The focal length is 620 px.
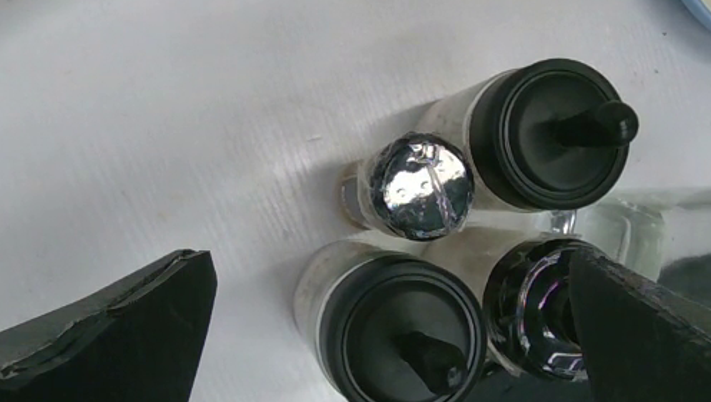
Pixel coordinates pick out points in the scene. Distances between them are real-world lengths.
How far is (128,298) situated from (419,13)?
10.77 inches

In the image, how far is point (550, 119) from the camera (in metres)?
0.237

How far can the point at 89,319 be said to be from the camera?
0.100 m

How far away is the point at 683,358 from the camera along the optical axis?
8.8 centimetres

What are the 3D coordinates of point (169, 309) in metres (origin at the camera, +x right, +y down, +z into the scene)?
(-0.036, 0.021, 0.125)

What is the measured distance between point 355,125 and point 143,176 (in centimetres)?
11.1

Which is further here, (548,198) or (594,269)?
(548,198)

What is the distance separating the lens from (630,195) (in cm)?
36.9

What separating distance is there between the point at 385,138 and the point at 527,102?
116 mm

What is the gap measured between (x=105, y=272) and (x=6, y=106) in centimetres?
9.1

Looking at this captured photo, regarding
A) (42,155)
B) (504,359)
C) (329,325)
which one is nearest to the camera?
(329,325)

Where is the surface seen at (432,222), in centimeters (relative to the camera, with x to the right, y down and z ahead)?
(2.9, 0.8, 23.3)

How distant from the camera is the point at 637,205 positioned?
0.343m

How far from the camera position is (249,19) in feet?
1.068

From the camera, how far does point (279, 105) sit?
0.329 meters

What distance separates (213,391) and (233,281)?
0.186 feet

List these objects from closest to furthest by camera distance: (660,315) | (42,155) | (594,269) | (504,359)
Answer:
(660,315), (594,269), (504,359), (42,155)

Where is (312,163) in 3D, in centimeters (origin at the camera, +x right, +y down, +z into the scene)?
(-2.2, -2.0, 33.2)

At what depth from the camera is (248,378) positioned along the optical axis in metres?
0.326

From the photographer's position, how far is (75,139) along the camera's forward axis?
1.014ft

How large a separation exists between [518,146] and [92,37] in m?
0.214

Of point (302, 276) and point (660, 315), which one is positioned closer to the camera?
point (660, 315)

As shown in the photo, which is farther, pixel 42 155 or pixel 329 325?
pixel 42 155
